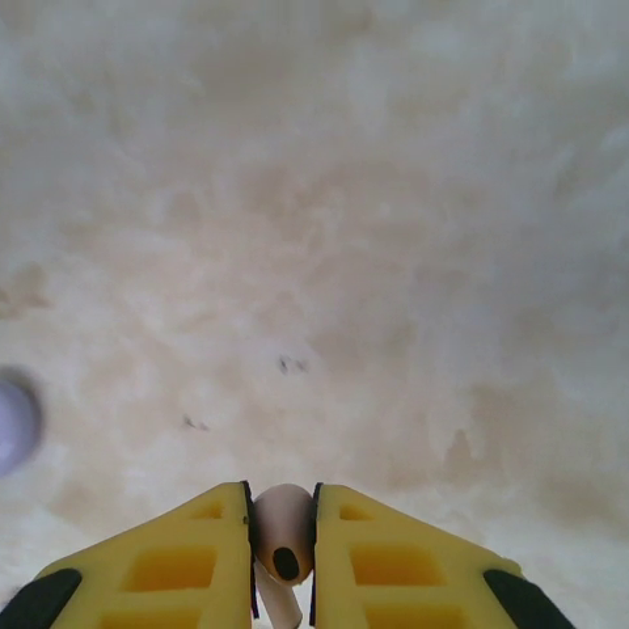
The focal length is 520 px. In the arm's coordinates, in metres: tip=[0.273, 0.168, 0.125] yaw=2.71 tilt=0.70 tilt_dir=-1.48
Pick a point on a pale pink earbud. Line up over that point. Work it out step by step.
Pale pink earbud: at (285, 531)
Going straight down, the gripper lands at: (285, 514)
Error right in the image ≈ 0.005 m
Error up in the image ≈ 0.000 m
Image right, in the arm's axes = (cos(yaw), sin(yaw)) = (cos(2.71), sin(2.71)) = (-0.908, 0.418)
Image up, in the arm's axes = (-sin(yaw), cos(yaw)) = (-0.418, -0.908)
Move = error right × image right + error up × image up = 0.005 × (-0.908, 0.418) + 0.000 × (-0.418, -0.908) = (-0.005, 0.002) m
New position = tip + move = (0.273, 0.168) + (-0.005, 0.002) = (0.268, 0.170) m
Length of the move = √((-0.005)² + 0.002²) = 0.005 m
Already lined up (within 0.02 m)? 0.005 < 0.02, so yes
